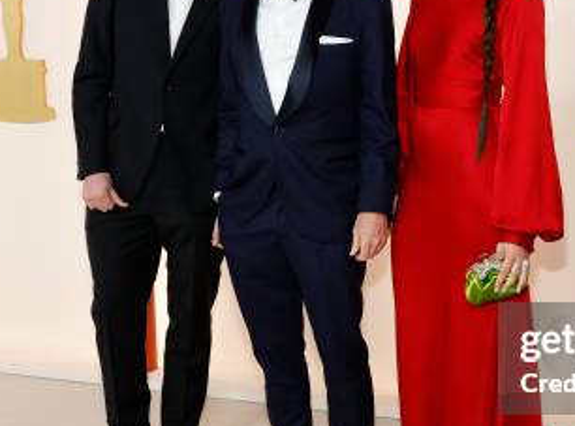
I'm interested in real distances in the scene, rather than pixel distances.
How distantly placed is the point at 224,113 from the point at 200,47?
211 mm

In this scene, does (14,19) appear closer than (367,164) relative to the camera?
No

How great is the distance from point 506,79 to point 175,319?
1.23m

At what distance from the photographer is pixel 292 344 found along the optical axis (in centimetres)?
278

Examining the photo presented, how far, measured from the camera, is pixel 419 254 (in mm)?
2560

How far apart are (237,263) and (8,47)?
1812 millimetres

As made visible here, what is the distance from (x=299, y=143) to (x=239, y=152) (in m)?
0.20

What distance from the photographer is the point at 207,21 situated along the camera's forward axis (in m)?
2.75

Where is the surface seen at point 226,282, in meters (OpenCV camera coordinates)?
(-0.22, 0.26, 3.93)

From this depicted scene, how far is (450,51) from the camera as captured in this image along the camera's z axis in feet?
7.92

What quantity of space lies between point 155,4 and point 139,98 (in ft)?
0.82

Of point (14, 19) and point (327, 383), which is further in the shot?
point (14, 19)

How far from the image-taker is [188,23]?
9.01 ft

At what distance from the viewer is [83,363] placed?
4.21m

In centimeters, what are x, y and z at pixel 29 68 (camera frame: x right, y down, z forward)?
(-96, -54, 402)

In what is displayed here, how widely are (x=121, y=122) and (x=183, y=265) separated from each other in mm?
423

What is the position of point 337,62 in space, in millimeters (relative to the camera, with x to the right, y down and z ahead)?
(119, -357, 2487)

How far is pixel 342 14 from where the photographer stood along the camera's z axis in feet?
8.18

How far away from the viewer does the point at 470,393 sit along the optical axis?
2519 millimetres

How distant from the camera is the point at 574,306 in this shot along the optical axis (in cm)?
340

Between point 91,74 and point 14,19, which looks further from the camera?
point 14,19
